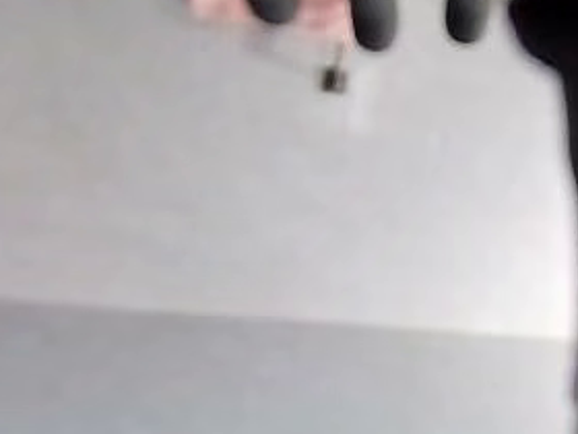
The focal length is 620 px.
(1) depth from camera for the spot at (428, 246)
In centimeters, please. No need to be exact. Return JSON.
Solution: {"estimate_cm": 151}
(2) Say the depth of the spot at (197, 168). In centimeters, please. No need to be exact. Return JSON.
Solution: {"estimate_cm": 147}
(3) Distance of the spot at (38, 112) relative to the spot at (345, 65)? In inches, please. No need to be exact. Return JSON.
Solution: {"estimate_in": 25}
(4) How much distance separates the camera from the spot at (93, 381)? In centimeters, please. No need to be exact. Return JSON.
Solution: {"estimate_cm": 133}
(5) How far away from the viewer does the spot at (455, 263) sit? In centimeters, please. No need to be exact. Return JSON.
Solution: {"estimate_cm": 153}
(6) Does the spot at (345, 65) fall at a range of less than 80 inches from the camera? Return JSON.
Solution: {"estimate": true}
